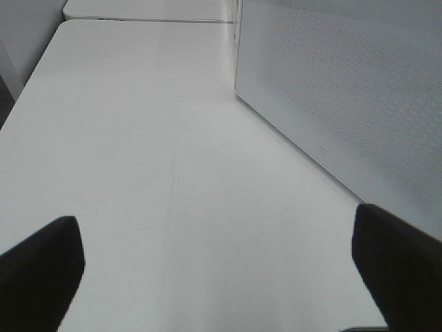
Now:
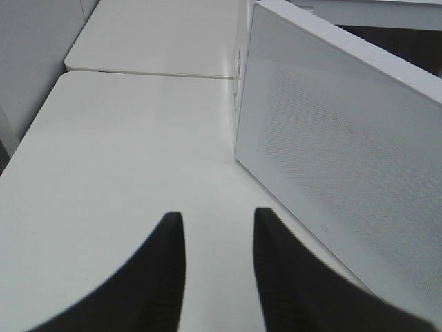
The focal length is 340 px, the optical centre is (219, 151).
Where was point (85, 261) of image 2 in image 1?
[94, 187]
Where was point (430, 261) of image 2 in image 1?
[422, 161]
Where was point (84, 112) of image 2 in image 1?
[85, 57]
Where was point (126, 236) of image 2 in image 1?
[132, 166]
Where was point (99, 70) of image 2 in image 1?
[98, 18]
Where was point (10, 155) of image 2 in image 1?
[15, 99]
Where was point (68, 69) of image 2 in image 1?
[66, 18]
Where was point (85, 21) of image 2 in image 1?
out of view
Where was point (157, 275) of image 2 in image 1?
on the gripper
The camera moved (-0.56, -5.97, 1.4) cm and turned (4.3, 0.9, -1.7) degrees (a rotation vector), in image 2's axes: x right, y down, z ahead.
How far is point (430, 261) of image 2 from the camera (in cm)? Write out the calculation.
Match in image 1: (422, 161)
Lens distortion: small
With the camera's turn undone = (422, 161) rotated by (-4.3, -0.9, 1.7) degrees = (415, 192)
Parallax in y = 192 − 261 = -69 px
Pixels from centre = 192 − 151 = 41 px
Depth = (focal length × move down − pixels from centre × move ahead) ÷ parallax = (340 × (-5.97) − 41 × 1.4) ÷ (-69) = (-2029.8 − 57.4) ÷ (-69) = -2087.2 ÷ (-69) = 30.2 cm
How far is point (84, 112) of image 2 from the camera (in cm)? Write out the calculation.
Match in image 1: (85, 57)
Lens distortion: small
With the camera's turn undone = (85, 57) rotated by (-4.3, -0.9, 1.7) degrees = (84, 80)
Parallax in y = 80 − 112 = -32 px
Pixels from centre = 80 − 151 = -71 px
Depth = (focal length × move down − pixels from centre × move ahead) ÷ parallax = (340 × (-5.97) − (-71) × 1.4) ÷ (-32) = (-2029.8 − (-99.4)) ÷ (-32) = -1930.4 ÷ (-32) = 60.3 cm
